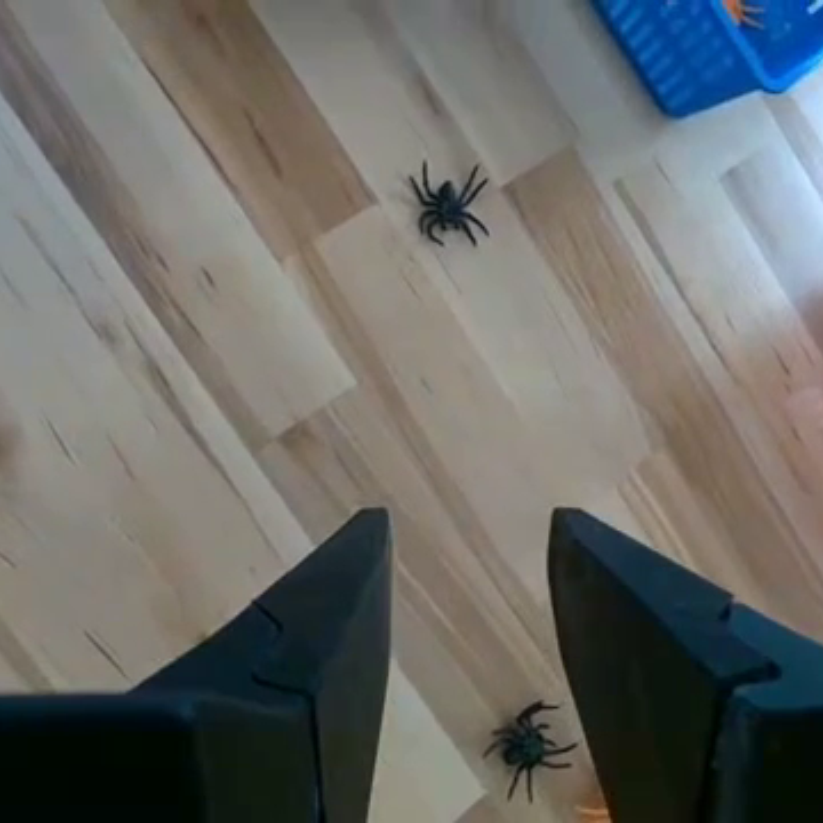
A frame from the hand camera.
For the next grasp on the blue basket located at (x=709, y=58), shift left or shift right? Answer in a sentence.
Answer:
The blue basket located at (x=709, y=58) is positioned to the gripper's right.
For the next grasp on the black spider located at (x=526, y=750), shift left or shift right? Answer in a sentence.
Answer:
The black spider located at (x=526, y=750) is positioned to the gripper's right.
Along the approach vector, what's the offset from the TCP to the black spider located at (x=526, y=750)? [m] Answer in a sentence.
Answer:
The gripper's remaining advance to be level with the black spider located at (x=526, y=750) is 0.109 m.
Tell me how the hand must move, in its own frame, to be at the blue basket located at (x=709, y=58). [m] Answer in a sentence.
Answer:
The gripper should go 0.096 m right, 0.082 m up and 0.197 m forward.
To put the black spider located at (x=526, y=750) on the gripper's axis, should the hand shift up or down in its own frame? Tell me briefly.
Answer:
Move down.
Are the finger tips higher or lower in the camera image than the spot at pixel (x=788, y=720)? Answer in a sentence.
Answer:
The finger tips are higher in the camera image.
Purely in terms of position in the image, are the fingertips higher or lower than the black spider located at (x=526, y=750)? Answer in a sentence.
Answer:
The fingertips are higher in the image.
